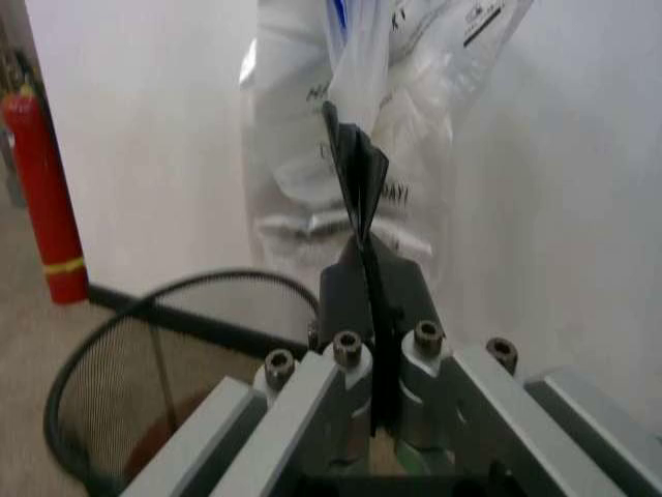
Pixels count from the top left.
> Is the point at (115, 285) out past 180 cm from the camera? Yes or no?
no
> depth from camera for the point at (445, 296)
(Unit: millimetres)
~547 mm
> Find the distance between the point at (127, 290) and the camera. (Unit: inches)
~34.4 in
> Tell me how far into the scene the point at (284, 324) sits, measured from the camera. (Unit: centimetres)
~69.6 cm
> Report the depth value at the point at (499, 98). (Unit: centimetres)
~45.1 cm
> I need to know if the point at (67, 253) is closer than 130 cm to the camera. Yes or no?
yes
